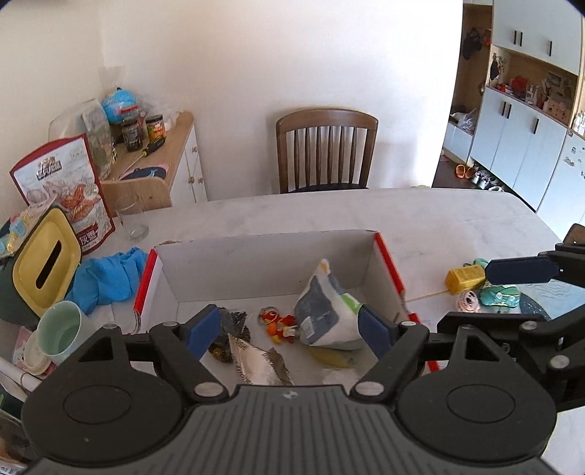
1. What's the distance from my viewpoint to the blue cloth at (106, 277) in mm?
351
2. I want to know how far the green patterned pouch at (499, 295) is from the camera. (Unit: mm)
337
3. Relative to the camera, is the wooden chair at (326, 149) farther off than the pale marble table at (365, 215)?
yes
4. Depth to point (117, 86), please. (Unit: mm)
791
